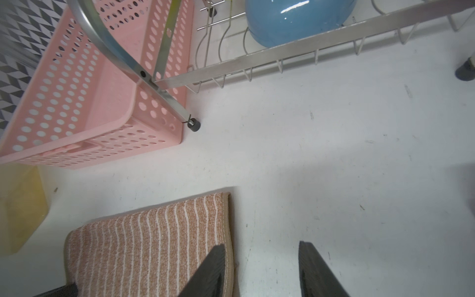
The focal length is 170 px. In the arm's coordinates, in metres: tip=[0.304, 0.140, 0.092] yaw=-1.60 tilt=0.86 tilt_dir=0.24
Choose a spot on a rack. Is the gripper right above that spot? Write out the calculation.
Rack: at (433, 9)
Where the gripper would land: (267, 235)
Gap right in the picture: about 0.132 m
Gap up in the picture: about 0.141 m
Picture right, in the arm's axes = (cos(yaw), sin(yaw)) = (cos(-1.60), sin(-1.60)) = (-0.029, -1.000)
Picture up, in the arm's axes = (-sin(yaw), cos(yaw)) = (1.000, -0.029)
Move = gap right * picture right + gap up * picture up = 0.132 * (-0.029, -1.000) + 0.141 * (1.000, -0.029) = (0.137, -0.136) m
New position = tip + move = (0.304, 0.140) + (0.137, -0.136) = (0.441, 0.004) m
Length of the move = sqrt(0.137^2 + (-0.136)^2) = 0.193 m
Lined up (within 0.02 m)? 0.193 >= 0.02, so no
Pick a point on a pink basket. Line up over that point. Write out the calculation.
Pink basket: at (86, 120)
Where the gripper would land: (267, 235)
Gap right in the picture: about -0.349 m
Gap up in the picture: about 0.180 m
Picture right, in the arm's axes = (cos(yaw), sin(yaw)) = (cos(-1.60), sin(-1.60)) = (-0.029, -1.000)
Picture up, in the arm's axes = (-sin(yaw), cos(yaw)) = (1.000, -0.029)
Move = gap right * picture right + gap up * picture up = -0.349 * (-0.029, -1.000) + 0.180 * (1.000, -0.029) = (0.190, 0.344) m
New position = tip + move = (0.304, 0.140) + (0.190, 0.344) = (0.494, 0.484) m
Length of the move = sqrt(0.190^2 + 0.344^2) = 0.393 m
Lined up before moving (within 0.02 m)? 0.393 >= 0.02, so no
